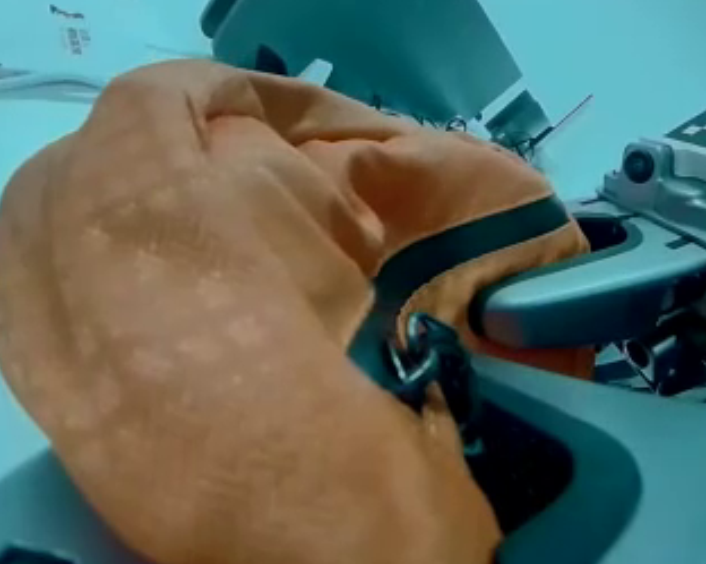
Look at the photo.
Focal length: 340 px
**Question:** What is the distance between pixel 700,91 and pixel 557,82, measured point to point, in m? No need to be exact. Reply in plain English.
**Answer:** Measured in 3D, the distance from pixel 700,91 to pixel 557,82 is 0.89 metres.

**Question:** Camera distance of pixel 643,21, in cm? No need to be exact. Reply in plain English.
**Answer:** Pixel 643,21 is at a depth of 114 centimetres.

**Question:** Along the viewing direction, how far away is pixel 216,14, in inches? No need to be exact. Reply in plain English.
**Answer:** In this image, the depth of pixel 216,14 is roughly 10 inches.

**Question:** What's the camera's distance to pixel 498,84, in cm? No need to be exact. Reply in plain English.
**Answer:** Pixel 498,84 has a depth from the camera of 69 centimetres.

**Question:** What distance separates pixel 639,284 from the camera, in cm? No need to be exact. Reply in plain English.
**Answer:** The camera sees pixel 639,284 at a depth of 11 centimetres.

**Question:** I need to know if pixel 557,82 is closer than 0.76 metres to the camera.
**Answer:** No

